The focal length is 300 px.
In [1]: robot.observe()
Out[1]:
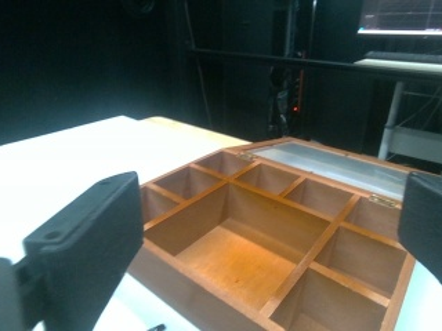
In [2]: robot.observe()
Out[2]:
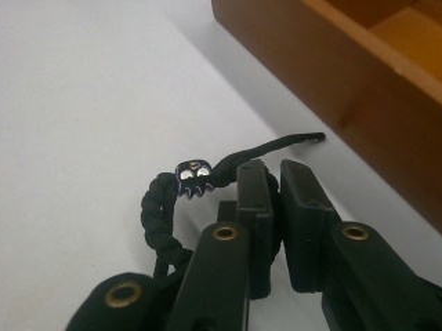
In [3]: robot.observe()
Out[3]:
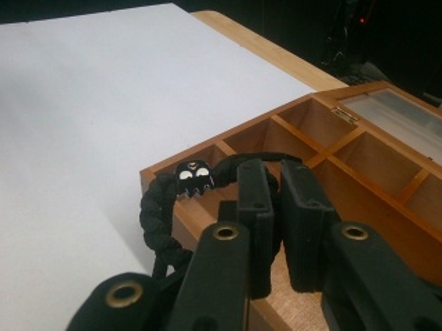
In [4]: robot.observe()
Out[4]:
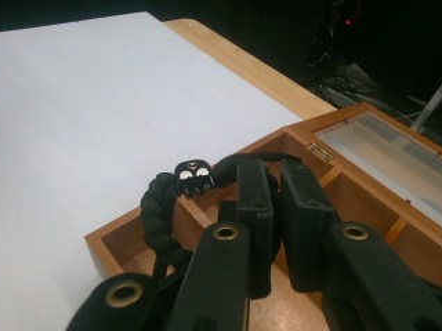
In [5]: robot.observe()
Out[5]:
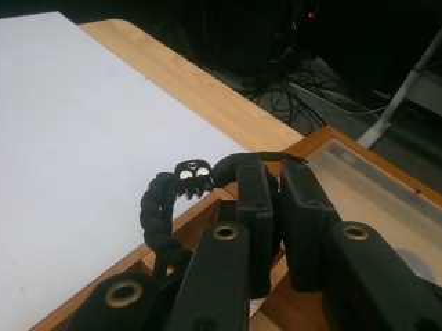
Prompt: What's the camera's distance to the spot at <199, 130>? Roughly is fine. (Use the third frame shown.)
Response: 0.3 m.

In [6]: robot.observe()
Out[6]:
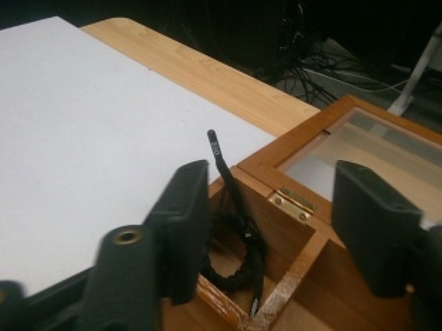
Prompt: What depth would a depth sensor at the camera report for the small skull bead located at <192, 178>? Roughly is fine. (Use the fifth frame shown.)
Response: It's about 0.1 m away.

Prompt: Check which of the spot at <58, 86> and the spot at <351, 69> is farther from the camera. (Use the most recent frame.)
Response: The farther one is the spot at <351, 69>.

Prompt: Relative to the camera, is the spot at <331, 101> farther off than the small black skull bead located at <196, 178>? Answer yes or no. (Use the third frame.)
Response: Yes

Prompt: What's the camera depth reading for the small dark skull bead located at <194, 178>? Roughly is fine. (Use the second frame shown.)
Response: The small dark skull bead located at <194, 178> sits about 0.1 m away.

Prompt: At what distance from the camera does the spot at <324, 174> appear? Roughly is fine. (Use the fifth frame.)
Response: It's roughly 0.3 m from the lens.

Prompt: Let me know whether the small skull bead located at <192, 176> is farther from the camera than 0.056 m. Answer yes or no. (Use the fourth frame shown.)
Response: Yes

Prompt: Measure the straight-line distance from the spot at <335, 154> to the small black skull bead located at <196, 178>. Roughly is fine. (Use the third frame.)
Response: They're about 0.2 m apart.

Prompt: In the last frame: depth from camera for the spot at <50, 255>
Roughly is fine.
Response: Depth: 0.2 m.

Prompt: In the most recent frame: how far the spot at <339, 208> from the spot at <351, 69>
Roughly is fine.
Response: Roughly 1.9 m.

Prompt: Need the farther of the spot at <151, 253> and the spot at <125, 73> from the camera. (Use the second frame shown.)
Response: The spot at <125, 73> is the more distant one.

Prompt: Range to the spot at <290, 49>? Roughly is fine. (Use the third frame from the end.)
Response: 1.6 m, roughly.

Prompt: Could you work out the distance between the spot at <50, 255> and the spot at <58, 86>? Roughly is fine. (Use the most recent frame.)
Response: Estimated: 0.2 m.

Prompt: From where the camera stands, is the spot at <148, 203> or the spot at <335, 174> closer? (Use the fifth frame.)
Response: The spot at <148, 203>.

